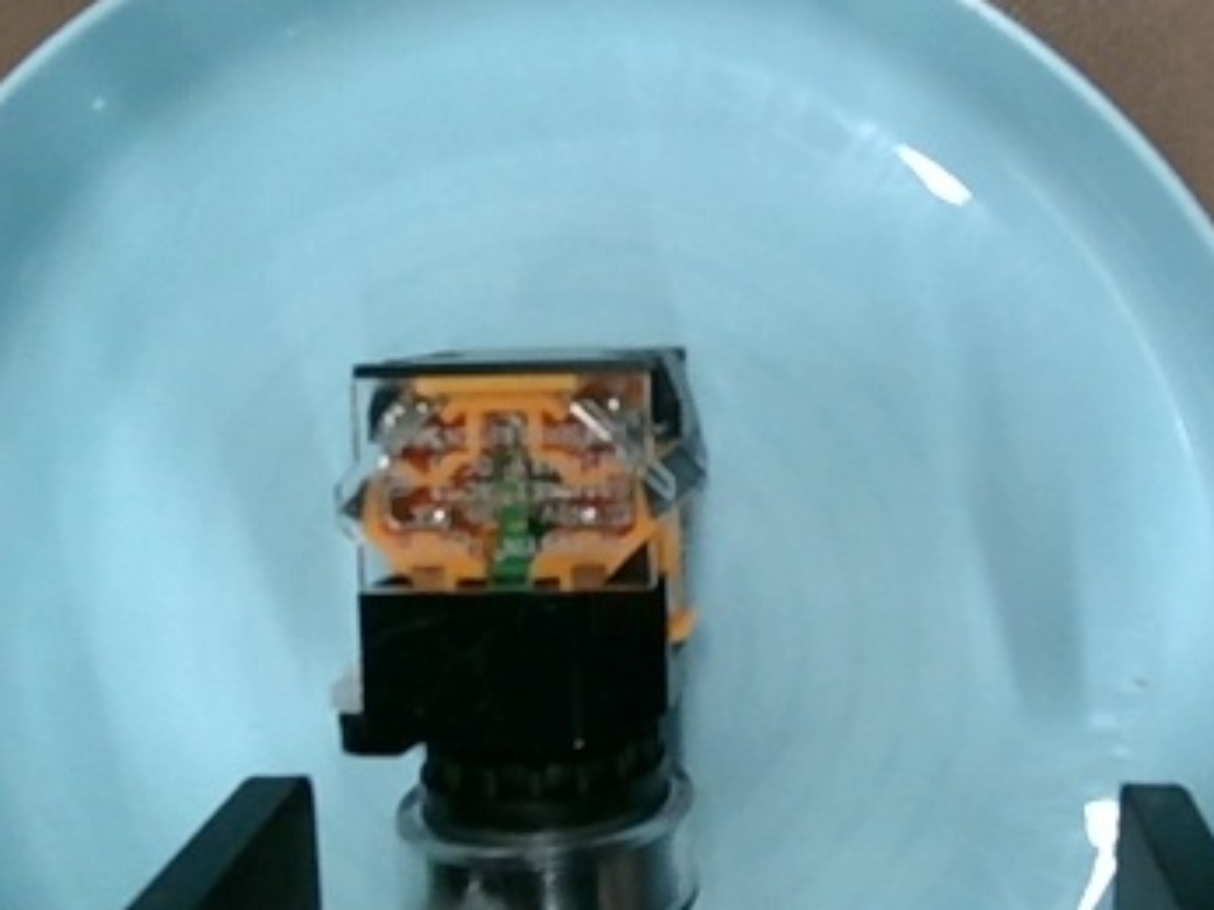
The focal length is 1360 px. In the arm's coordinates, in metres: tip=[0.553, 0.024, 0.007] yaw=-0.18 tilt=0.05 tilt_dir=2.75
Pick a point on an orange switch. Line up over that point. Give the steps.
Orange switch: at (519, 610)
Spot straight below the gripper: (716, 856)
Offset right in the image: about -0.019 m
Offset up in the image: about 0.035 m
Image right, in the arm's axes = (cos(yaw), sin(yaw)) = (cos(-0.18), sin(-0.18)) = (0.984, -0.179)
Image up, in the arm's axes = (-sin(yaw), cos(yaw)) = (0.179, 0.984)
Move = offset right * image right + offset up * image up = -0.019 * (0.984, -0.179) + 0.035 * (0.179, 0.984) = (-0.012, 0.038) m
Target = tip + move = (0.553, 0.024) + (-0.012, 0.038) = (0.541, 0.062) m
Distance to move = sqrt((-0.012)^2 + 0.038^2) = 0.040 m
Lined up before the move (within 0.02 m)? 0.040 >= 0.02, so no
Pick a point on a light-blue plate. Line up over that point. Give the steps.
Light-blue plate: at (92, 365)
Spot straight below the gripper: (716, 856)
Offset right in the image: about -0.081 m
Offset up in the image: about 0.059 m
Image right, in the arm's axes = (cos(yaw), sin(yaw)) = (cos(-0.18), sin(-0.18)) = (0.984, -0.179)
Image up, in the arm's axes = (-sin(yaw), cos(yaw)) = (0.179, 0.984)
Move = offset right * image right + offset up * image up = -0.081 * (0.984, -0.179) + 0.059 * (0.179, 0.984) = (-0.069, 0.073) m
Target = tip + move = (0.553, 0.024) + (-0.069, 0.073) = (0.484, 0.097) m
Distance to move = sqrt((-0.069)^2 + 0.073^2) = 0.100 m
Lined up before the move (within 0.02 m)? 0.100 >= 0.02, so no
